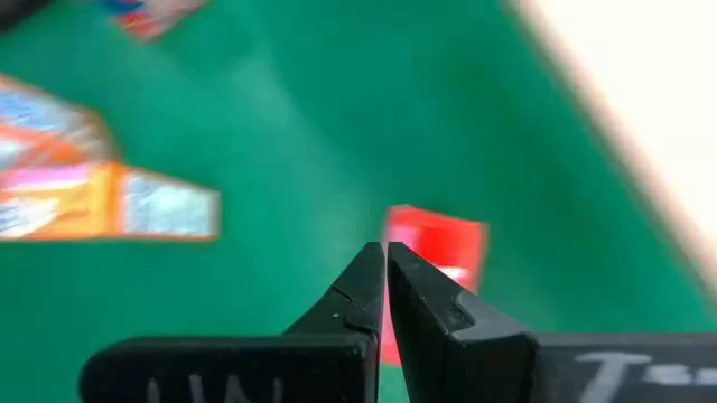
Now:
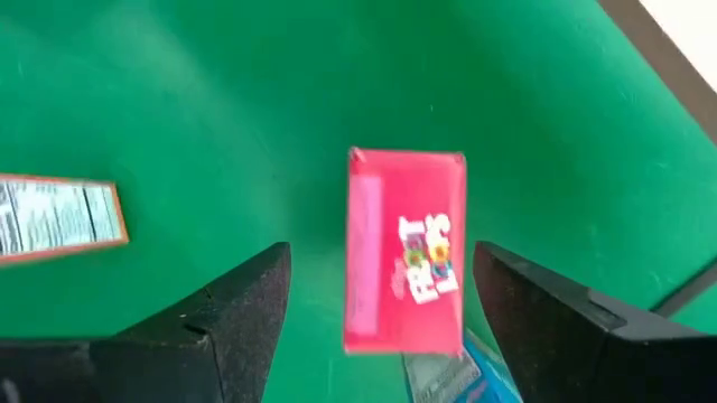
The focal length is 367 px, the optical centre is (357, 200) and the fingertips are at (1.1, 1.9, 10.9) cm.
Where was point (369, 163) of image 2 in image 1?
[409, 217]
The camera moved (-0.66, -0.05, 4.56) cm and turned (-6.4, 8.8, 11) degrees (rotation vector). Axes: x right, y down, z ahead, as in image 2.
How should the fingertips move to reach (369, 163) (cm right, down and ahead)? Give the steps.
Same point in image 1: (409, 217)
Lens distortion: small
With the camera's turn undone = (409, 217) rotated by (6.4, -8.8, -11) degrees = (351, 171)
Parallax in x = 351 − 369 = -18 px
Pixels from centre = 351 − 357 = -6 px
Depth = (focal length × move right − pixels from centre × move ahead) ÷ parallax = (367 × (-0.66) − (-6) × 4.56) ÷ (-18) = (-242.22 − (-27.36)) ÷ (-18) = -214.86 ÷ (-18) = 11.9 cm
Right of the camera = (x − centre x) × depth ÷ focal length = (369 − 357) × 11.9 ÷ 367 = 0.4 cm
Down from the camera = (y − centre y) × depth ÷ focal length = (163 − 200) × 11.9 ÷ 367 = -1.2 cm
From the fingertips = (right, down, depth) − fingertips = (0.4, -1.2, 11.9) − (1.1, 1.9, 10.9) = (-0.7, -3.1, 1.0) cm
Between the fingers? no
